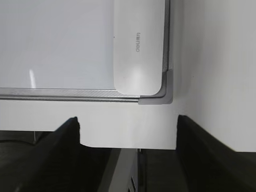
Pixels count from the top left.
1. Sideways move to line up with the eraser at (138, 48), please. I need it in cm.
1.7 centimeters right
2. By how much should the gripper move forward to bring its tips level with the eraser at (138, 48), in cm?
approximately 15.2 centimeters
